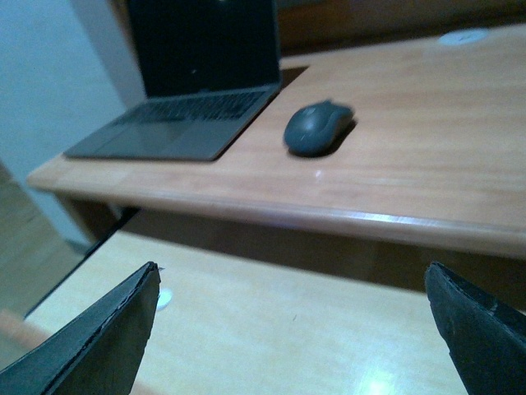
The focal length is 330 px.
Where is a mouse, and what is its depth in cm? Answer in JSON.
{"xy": [316, 127], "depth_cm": 30.4}
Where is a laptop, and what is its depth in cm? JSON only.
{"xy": [190, 123], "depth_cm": 44.5}
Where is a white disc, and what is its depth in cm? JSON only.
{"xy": [462, 37], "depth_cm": 46.7}
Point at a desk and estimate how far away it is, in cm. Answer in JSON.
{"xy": [427, 164], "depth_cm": 26.5}
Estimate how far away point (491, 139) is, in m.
0.267
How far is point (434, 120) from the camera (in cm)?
30.8
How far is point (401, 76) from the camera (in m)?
0.410
